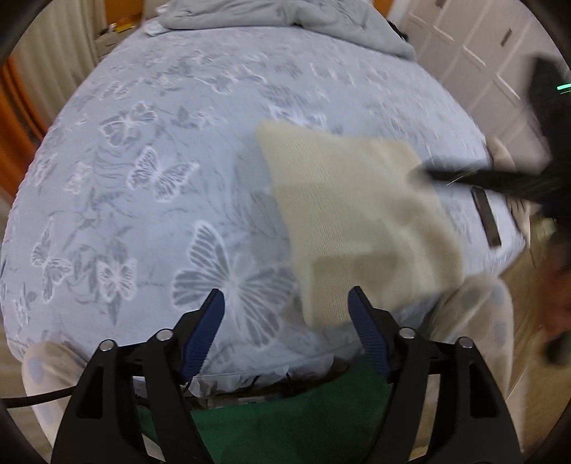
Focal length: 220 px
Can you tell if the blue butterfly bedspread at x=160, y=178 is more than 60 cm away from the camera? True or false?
False.

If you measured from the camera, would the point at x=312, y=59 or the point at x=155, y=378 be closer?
The point at x=155, y=378.

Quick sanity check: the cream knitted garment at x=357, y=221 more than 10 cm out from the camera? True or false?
True.

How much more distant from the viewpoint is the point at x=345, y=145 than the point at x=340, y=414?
8.9 cm.

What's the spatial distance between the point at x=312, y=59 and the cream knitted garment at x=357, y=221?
62.2 cm.

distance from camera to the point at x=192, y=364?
6.7 cm.

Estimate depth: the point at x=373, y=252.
21.4 cm.

